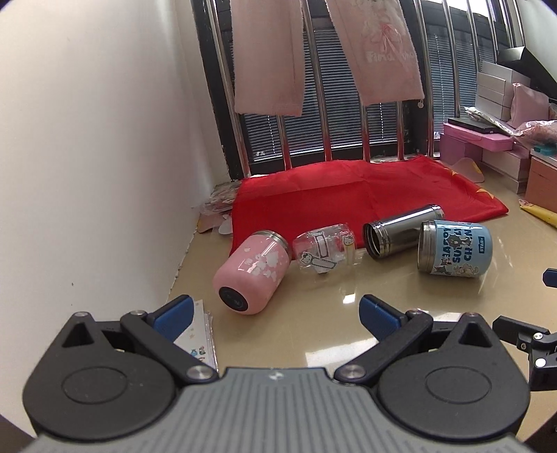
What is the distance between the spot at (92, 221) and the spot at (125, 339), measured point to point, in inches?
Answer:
The direct distance between the spot at (92, 221) and the spot at (125, 339) works out to 10.2 in.
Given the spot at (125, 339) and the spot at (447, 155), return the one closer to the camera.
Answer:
Of the spot at (125, 339) and the spot at (447, 155), nearest the camera position is the spot at (125, 339).
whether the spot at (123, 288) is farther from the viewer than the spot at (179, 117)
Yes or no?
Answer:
no
